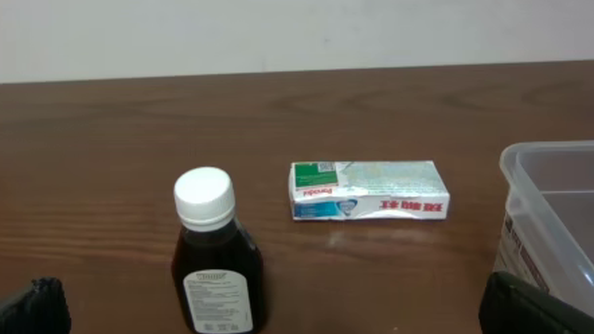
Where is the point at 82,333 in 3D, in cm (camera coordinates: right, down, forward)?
(-13.9, 10.7, 27.7)

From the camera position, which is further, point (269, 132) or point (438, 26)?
point (438, 26)

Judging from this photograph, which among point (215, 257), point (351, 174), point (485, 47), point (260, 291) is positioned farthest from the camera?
point (485, 47)

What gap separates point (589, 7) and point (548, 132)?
214 mm

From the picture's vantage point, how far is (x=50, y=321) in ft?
0.287

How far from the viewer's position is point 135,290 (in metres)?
0.305

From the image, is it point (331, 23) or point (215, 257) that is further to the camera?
point (331, 23)

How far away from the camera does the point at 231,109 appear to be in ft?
1.696

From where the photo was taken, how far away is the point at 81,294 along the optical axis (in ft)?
0.991

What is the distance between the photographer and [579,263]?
183mm

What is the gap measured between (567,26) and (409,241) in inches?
16.25

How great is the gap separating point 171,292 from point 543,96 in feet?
1.504

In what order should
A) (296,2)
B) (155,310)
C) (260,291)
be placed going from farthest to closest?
(296,2), (155,310), (260,291)

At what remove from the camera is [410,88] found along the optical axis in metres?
0.545

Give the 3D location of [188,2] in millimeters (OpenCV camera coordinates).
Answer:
(-140, -212, 542)

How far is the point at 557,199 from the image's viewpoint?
0.279m

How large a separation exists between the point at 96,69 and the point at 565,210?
0.576m

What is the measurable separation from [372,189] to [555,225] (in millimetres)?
150

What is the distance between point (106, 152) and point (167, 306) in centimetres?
22.4

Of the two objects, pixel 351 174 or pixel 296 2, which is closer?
pixel 351 174

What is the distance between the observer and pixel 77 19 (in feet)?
1.819

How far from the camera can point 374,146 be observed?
444mm

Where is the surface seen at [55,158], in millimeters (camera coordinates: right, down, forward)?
(-258, -9, 446)
